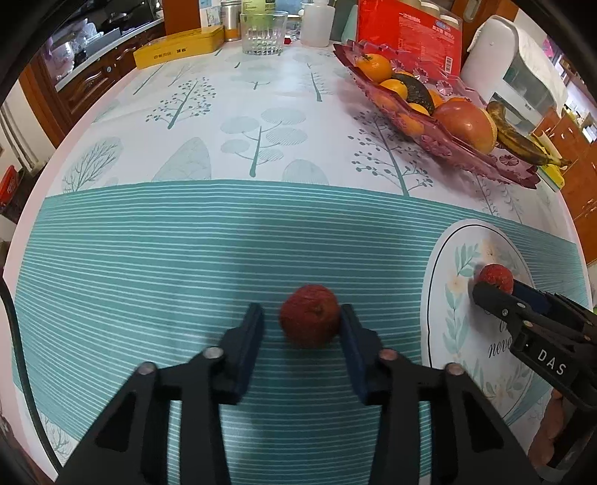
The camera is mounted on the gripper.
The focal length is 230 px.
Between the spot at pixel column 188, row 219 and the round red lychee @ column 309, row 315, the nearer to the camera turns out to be the round red lychee @ column 309, row 315.
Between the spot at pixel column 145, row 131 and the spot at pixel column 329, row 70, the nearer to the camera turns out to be the spot at pixel column 145, row 131.
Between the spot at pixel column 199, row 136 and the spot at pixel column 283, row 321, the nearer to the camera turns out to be the spot at pixel column 283, row 321.
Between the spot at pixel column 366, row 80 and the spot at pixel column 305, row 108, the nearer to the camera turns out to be the spot at pixel column 366, row 80.
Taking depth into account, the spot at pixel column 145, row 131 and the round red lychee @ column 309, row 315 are 248mm apart.
